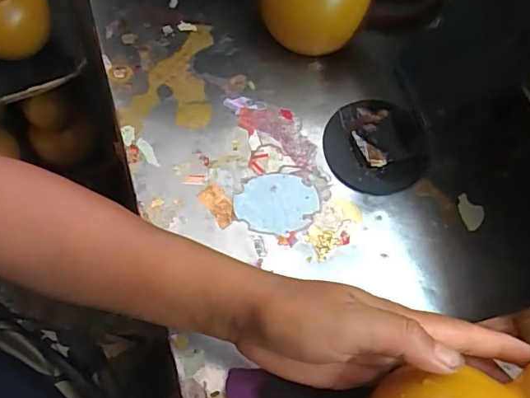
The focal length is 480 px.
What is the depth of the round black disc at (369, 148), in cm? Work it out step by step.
Opposite edges: (322, 148), (429, 148)
True size ≈ 9.4 cm
Size in pixels = 429 - 322 = 107 px
Distance from the camera = focal length × true size / size in pixels = 480 × 9.4 / 107 = 42.2 cm
